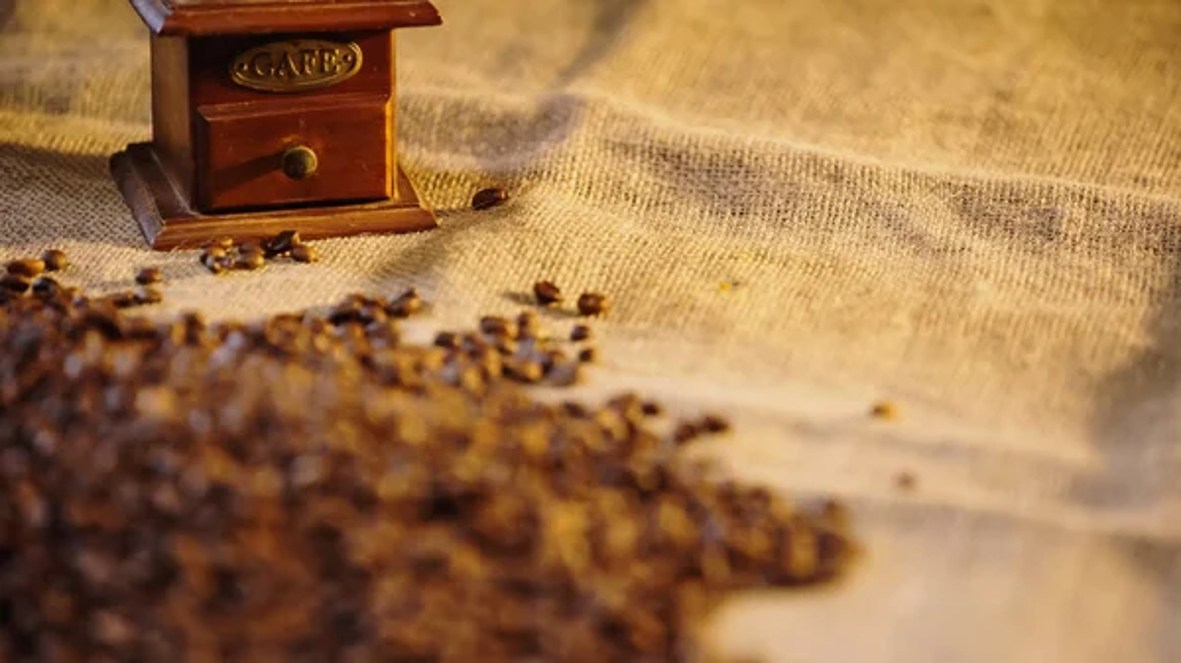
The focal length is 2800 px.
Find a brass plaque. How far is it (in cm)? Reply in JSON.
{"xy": [296, 65], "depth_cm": 86.5}
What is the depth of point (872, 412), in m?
0.778
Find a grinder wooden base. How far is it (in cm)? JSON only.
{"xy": [256, 223], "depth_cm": 87.8}
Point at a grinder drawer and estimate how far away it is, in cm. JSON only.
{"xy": [294, 152], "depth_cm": 87.0}
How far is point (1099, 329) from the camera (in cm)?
83.0
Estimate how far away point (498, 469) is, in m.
0.714
